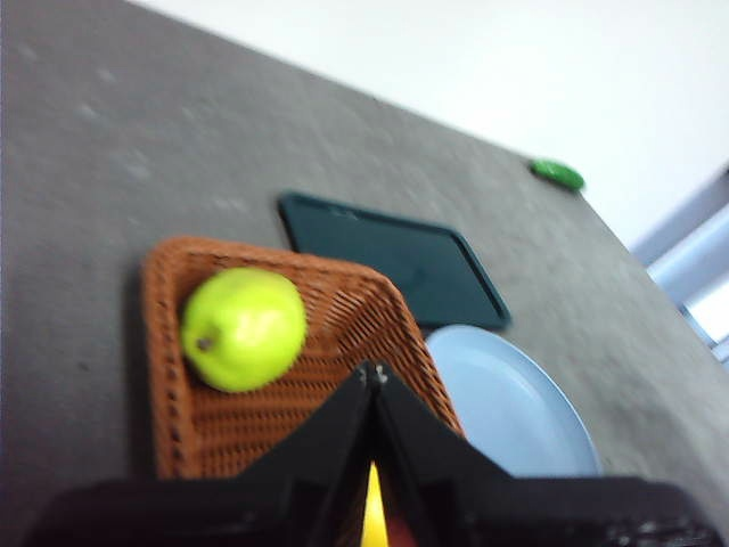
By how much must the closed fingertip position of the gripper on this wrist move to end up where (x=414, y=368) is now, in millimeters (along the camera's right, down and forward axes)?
(30, 42, 243)

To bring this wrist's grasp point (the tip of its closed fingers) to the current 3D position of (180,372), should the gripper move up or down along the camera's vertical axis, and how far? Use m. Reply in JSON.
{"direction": "down", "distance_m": 0.023}

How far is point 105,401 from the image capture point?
0.297 metres

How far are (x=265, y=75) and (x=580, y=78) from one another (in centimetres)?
63.0

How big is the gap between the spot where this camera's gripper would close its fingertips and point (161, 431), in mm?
153

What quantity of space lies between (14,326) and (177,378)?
0.383 ft

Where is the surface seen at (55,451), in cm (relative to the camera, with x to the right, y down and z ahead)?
(-16.3, 9.1, 26.7)

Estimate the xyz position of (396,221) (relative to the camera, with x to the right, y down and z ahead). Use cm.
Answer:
(2.8, -6.2, 61.2)

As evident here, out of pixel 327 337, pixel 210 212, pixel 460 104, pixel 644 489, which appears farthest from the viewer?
pixel 460 104

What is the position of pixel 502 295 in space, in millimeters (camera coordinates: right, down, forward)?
(161, 27, 642)

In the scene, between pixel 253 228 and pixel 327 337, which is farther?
pixel 253 228

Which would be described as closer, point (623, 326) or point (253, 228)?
point (253, 228)

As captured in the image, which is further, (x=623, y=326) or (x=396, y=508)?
(x=623, y=326)

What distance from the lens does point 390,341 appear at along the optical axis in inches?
15.57

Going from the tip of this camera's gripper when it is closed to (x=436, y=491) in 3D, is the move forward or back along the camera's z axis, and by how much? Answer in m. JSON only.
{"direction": "back", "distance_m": 0.069}

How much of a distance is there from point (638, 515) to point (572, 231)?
97.2 cm

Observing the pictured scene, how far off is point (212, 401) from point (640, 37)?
1.027 meters

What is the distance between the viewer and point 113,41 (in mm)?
553

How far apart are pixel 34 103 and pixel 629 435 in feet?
2.210

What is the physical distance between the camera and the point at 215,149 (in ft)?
1.710

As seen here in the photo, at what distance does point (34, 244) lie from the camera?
1.118ft

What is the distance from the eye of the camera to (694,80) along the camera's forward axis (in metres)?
1.113

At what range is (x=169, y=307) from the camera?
0.929 feet

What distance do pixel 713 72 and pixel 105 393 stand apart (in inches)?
51.28

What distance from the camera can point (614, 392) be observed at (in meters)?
0.637

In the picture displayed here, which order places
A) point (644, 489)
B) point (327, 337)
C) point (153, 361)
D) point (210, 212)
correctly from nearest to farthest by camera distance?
point (644, 489) → point (153, 361) → point (327, 337) → point (210, 212)

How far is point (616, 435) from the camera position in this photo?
57.3 centimetres
